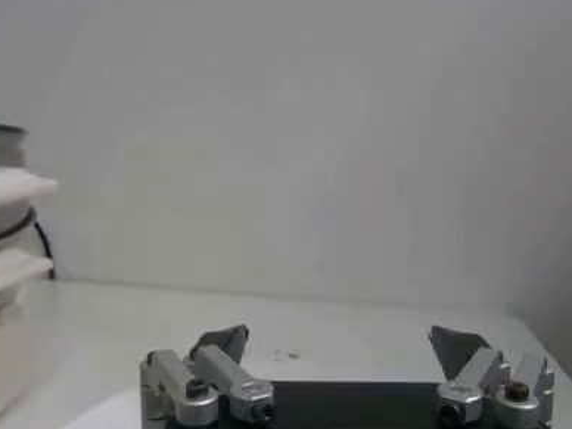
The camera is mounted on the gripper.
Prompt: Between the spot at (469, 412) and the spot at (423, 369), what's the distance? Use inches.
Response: 13.9 in.

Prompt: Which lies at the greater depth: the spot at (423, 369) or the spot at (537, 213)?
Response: The spot at (537, 213).

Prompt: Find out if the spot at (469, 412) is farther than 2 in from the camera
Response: Yes.

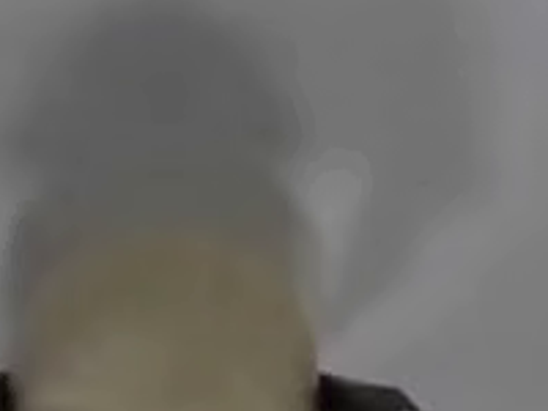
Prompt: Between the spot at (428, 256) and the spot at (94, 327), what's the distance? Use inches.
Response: 3.8 in.

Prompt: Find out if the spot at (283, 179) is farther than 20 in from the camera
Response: No.

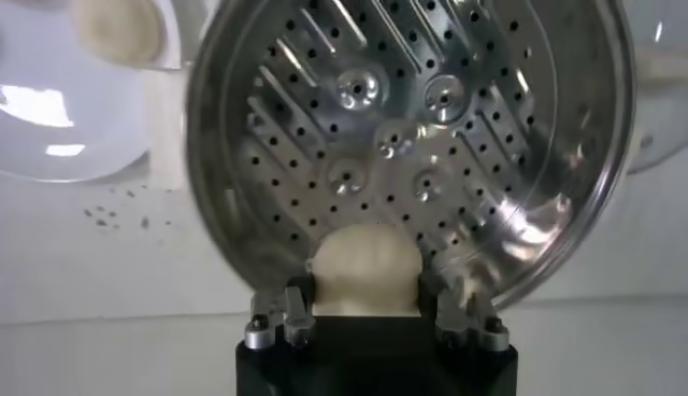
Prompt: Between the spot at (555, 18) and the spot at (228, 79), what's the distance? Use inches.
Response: 9.5 in.

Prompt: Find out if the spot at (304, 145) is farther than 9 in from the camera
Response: Yes.

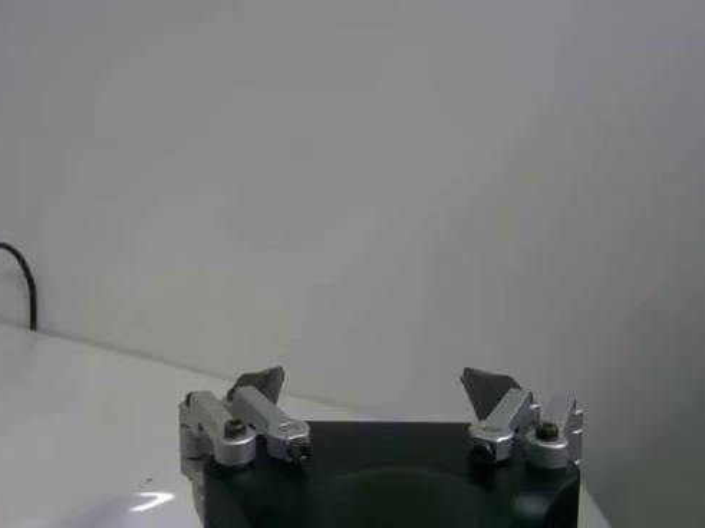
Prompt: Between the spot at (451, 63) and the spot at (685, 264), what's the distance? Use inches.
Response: 11.6 in.

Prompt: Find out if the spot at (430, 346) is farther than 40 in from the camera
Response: No.

